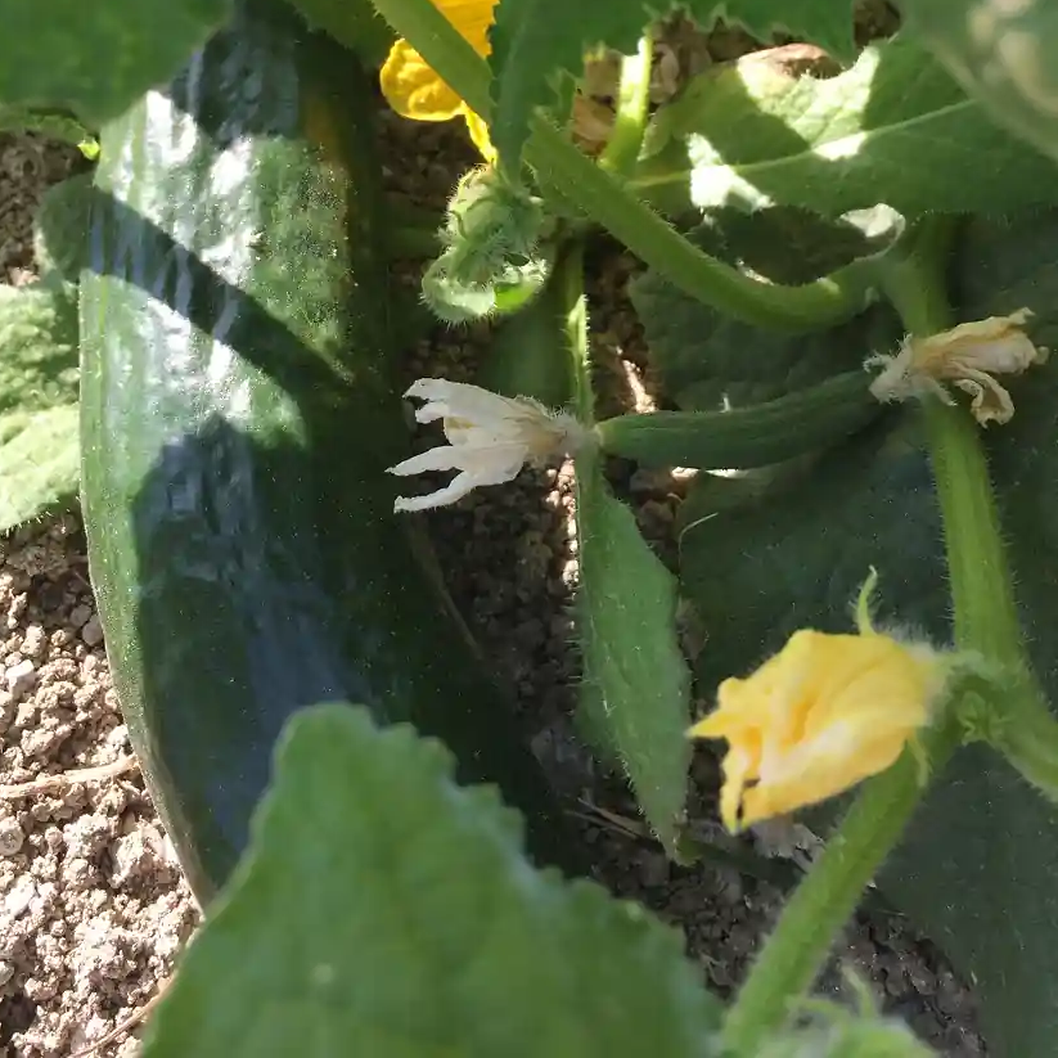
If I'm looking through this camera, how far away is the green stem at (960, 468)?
14.8 in

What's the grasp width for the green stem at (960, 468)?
0.3 in

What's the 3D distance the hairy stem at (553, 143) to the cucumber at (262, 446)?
3.3 in

